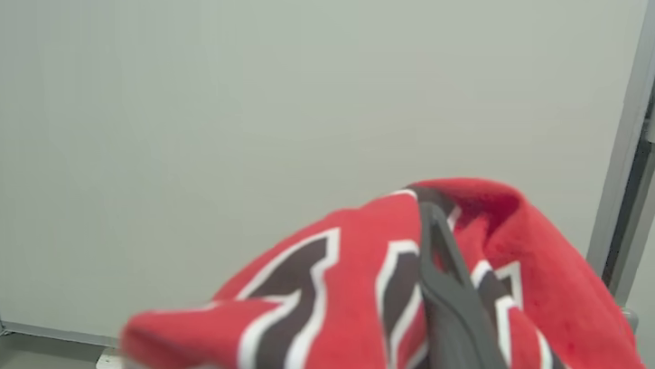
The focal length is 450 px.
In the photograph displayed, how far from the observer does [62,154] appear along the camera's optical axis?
69.7 centimetres

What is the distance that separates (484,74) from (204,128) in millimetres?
371

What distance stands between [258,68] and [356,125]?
0.140m

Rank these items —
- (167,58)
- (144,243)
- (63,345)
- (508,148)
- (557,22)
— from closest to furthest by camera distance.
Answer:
1. (557,22)
2. (508,148)
3. (167,58)
4. (144,243)
5. (63,345)

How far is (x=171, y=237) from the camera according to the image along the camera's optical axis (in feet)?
2.302

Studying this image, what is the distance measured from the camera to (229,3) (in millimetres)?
563

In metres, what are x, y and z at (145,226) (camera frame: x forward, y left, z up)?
(0.705, 0.264, -0.063)

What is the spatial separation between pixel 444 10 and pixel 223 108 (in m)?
0.307

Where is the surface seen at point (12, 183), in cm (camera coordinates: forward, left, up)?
(73.9, 46.4, 0.1)

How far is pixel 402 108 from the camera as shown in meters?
0.549

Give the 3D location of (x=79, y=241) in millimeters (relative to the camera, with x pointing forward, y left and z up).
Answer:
(745, 375, -87)

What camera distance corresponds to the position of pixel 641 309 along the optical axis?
55.6cm

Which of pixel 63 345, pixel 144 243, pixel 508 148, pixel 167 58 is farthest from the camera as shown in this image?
pixel 63 345

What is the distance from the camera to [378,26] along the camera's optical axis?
52.6 cm

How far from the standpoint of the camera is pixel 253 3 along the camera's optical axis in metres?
0.555

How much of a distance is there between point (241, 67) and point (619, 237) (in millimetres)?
546

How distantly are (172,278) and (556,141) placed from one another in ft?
1.959

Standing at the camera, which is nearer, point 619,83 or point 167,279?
point 619,83

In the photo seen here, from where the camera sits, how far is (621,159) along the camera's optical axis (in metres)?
0.499

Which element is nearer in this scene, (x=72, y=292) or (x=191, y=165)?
(x=191, y=165)

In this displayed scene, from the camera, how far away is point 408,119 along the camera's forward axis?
1.813ft

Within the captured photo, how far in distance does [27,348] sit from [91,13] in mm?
646

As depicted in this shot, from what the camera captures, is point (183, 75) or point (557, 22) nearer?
point (557, 22)
